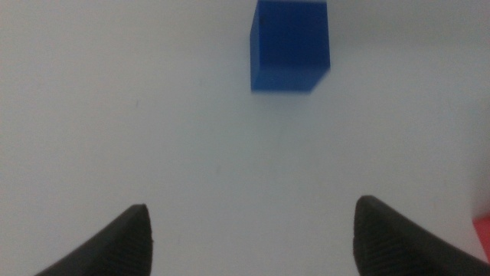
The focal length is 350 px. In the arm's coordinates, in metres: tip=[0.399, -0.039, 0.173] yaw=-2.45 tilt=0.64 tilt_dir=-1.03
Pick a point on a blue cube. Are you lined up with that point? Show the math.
Blue cube: pixel (289, 49)
Where the gripper would land if lowered straight down: (234, 226)
Gap right in the picture ~ 0.039 m
Gap up in the picture ~ 0.117 m
Picture right, in the arm's axes = (cos(yaw), sin(yaw)) = (cos(-2.45), sin(-2.45)) = (-0.770, -0.638)
Picture up, in the arm's axes = (-sin(yaw), cos(yaw)) = (0.638, -0.770)
Move = gap right * picture right + gap up * picture up = 0.039 * (-0.770, -0.638) + 0.117 * (0.638, -0.770) = (0.045, -0.115) m
Goal = tip + move = (0.399, -0.039) + (0.045, -0.115) = (0.444, -0.154) m
Distance to move = sqrt(0.045**2 + (-0.115)**2) = 0.123 m
Lined up (within 0.02 m)? 0.123 >= 0.02, so no
